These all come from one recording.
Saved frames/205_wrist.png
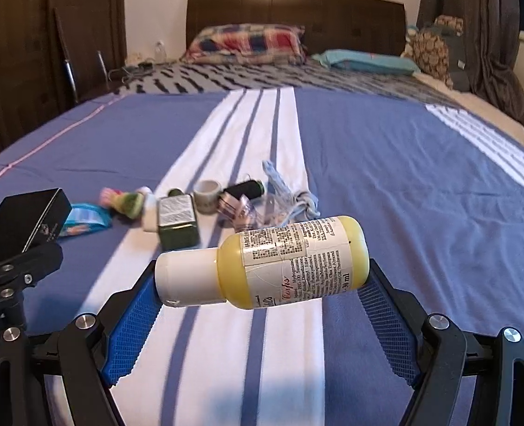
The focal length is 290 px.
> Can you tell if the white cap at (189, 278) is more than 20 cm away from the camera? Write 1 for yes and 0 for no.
0
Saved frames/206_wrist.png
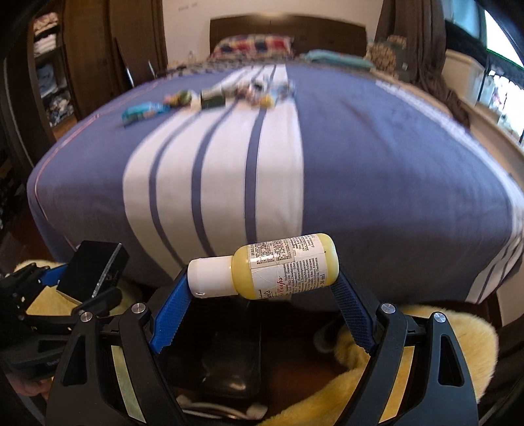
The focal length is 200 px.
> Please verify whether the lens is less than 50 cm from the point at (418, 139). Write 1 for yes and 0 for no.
1
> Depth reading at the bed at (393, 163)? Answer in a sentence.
From the viewpoint of this photo, the bed at (393, 163) is 17.4 cm away.
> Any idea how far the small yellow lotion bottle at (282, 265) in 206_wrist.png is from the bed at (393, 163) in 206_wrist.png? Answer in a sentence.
The bed at (393, 163) in 206_wrist.png lies at a distance from the small yellow lotion bottle at (282, 265) in 206_wrist.png of about 17.0 cm.
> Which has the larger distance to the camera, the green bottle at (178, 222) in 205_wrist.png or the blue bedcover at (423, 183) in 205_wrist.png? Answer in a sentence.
Seen from the camera, of the green bottle at (178, 222) in 205_wrist.png and the blue bedcover at (423, 183) in 205_wrist.png the further one is the blue bedcover.
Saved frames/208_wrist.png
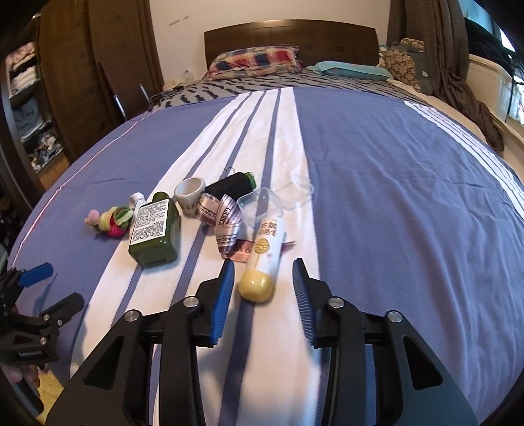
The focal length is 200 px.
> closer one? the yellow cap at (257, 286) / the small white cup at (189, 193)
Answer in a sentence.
Out of the yellow cap at (257, 286) and the small white cup at (189, 193), closest to the camera is the yellow cap.
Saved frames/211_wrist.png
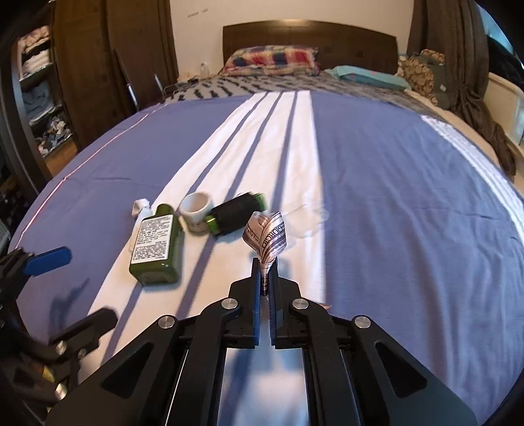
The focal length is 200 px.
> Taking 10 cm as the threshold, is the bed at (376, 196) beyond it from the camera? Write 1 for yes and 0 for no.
1
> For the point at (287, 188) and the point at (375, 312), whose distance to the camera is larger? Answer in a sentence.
Between the point at (287, 188) and the point at (375, 312), the greater distance from the camera belongs to the point at (287, 188).
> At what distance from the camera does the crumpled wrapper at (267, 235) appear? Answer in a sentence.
The camera sees the crumpled wrapper at (267, 235) at a depth of 12.2 cm.
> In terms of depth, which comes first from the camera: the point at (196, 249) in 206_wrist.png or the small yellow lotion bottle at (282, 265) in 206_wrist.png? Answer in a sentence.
Of the point at (196, 249) in 206_wrist.png and the small yellow lotion bottle at (282, 265) in 206_wrist.png, the one in front from the camera's view is the small yellow lotion bottle at (282, 265) in 206_wrist.png.
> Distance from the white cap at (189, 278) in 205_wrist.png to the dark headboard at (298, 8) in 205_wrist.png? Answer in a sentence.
The 3D distance between the dark headboard at (298, 8) in 205_wrist.png and the white cap at (189, 278) in 205_wrist.png comes to 194.0 cm.
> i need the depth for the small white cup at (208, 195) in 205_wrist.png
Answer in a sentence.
The small white cup at (208, 195) in 205_wrist.png sits 31.6 cm from the camera.
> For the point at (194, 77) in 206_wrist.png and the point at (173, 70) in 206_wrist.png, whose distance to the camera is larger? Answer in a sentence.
Checking the point at (194, 77) in 206_wrist.png against the point at (173, 70) in 206_wrist.png, the farther from the camera turns out to be the point at (173, 70) in 206_wrist.png.
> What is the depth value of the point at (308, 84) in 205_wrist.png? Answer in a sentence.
The estimated depth of the point at (308, 84) in 205_wrist.png from the camera is 94.0 cm.
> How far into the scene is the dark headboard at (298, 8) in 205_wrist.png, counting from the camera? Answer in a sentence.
The dark headboard at (298, 8) in 205_wrist.png has a depth from the camera of 149.0 cm.
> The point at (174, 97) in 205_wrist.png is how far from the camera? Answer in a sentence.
Relative to the camera, the point at (174, 97) in 205_wrist.png sits at a depth of 80.6 cm.
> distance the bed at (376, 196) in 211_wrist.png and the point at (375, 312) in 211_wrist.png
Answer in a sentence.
The straight-line distance between the bed at (376, 196) in 211_wrist.png and the point at (375, 312) in 211_wrist.png is 13.6 cm.
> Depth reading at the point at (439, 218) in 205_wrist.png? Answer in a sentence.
The camera is separated from the point at (439, 218) in 205_wrist.png by 30.1 cm.
